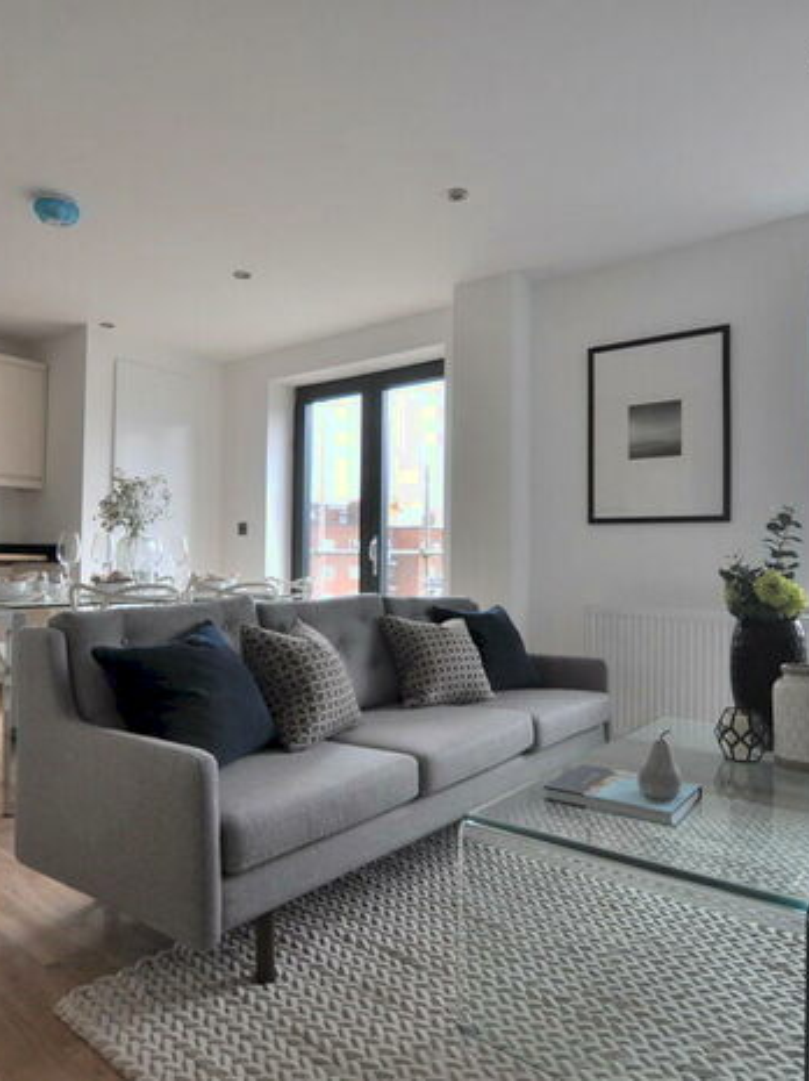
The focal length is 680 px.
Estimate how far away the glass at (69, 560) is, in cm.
280.0
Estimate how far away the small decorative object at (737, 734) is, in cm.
178.1
